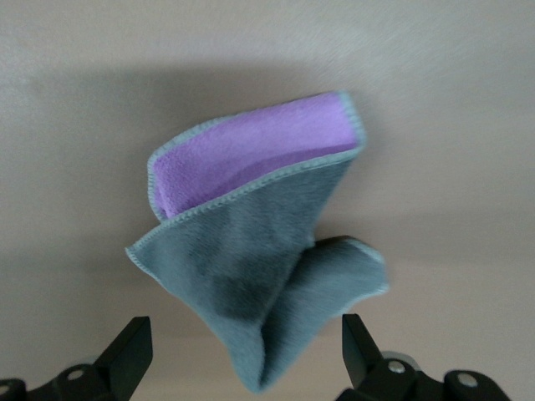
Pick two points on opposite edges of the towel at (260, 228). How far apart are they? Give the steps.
Actual size ≈ 15.0 cm
Opposite edges: (179, 297), (364, 142)
Size in the image = √((364 − 179)² + (297 − 142)²) = 241 px
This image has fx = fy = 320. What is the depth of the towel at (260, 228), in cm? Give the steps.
Distance = focal length × actual size / size in the image = 320 × 15.0 / 241 = 19.9 cm
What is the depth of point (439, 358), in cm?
25.4
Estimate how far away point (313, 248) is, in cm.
21.9
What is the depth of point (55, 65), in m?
0.183
